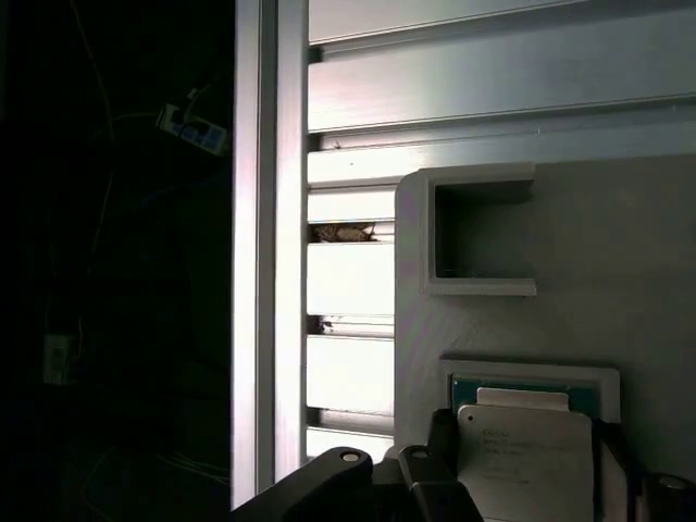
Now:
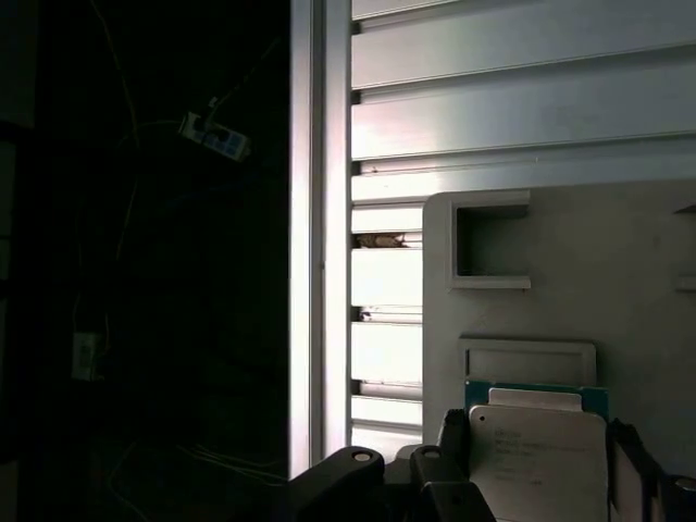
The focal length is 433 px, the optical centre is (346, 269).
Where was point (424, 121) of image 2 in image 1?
[398, 82]
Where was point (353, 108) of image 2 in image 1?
[311, 67]
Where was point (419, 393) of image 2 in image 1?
[390, 423]
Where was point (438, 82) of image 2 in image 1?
[416, 33]
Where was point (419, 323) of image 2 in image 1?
[390, 337]
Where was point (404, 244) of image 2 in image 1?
[373, 237]
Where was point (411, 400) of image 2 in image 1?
[378, 434]
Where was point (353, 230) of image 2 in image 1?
[310, 219]
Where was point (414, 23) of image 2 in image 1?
out of view
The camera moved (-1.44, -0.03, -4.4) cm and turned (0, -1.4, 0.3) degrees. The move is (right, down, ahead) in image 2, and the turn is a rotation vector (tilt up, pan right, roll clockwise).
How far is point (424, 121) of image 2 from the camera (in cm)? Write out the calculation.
Same point in image 1: (398, 82)
Lens distortion: small
With the camera's turn undone = (398, 82) rotated by (0, 1.4, -0.3) degrees = (408, 81)
Parallax in y = 81 − 121 = -40 px
Pixels from centre = 81 − 269 = -188 px
Depth = (focal length × move down − pixels from centre × move ahead) ÷ parallax = (433 × (-0.03) − (-188) × (-4.4)) ÷ (-40) = (-12.99 − 827.2) ÷ (-40) = -840.19 ÷ (-40) = 21.0 cm
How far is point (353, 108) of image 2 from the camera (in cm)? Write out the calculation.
Same point in image 1: (311, 67)
Lens distortion: small
With the camera's turn undone = (311, 67) rotated by (0, 1.4, -0.3) degrees = (321, 68)
Parallax in y = 68 − 108 = -40 px
Pixels from centre = 68 − 269 = -201 px
Depth = (focal length × move down − pixels from centre × move ahead) ÷ parallax = (433 × (-0.03) − (-201) × (-4.4)) ÷ (-40) = (-12.99 − 884.4) ÷ (-40) = -897.39 ÷ (-40) = 22.4 cm
